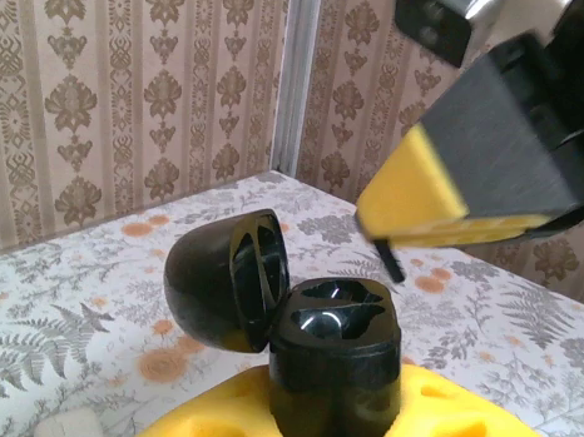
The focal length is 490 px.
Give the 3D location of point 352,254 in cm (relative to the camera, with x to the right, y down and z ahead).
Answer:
(8.9, 5.3, 70.7)

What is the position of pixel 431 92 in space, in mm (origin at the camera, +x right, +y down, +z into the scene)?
(229, -207, 785)

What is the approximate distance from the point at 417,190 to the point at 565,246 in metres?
0.672

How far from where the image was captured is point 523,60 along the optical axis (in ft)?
0.543

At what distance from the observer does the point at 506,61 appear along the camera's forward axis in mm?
161

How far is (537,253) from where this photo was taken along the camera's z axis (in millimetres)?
746

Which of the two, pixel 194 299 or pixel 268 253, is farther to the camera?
pixel 268 253

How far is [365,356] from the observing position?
0.066 m

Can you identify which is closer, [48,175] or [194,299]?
[194,299]

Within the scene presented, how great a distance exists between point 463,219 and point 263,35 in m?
0.778

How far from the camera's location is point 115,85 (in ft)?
2.217

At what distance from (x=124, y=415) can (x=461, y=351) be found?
35.5 cm

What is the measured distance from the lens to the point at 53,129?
0.633 metres

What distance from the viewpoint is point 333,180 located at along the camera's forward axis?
3.164 feet

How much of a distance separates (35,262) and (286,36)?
57.2 centimetres

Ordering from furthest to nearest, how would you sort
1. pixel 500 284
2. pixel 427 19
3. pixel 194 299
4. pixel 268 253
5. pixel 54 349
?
1. pixel 500 284
2. pixel 54 349
3. pixel 427 19
4. pixel 268 253
5. pixel 194 299

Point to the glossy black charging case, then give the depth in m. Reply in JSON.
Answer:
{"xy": [332, 383], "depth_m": 0.066}

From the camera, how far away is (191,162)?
2.750 ft
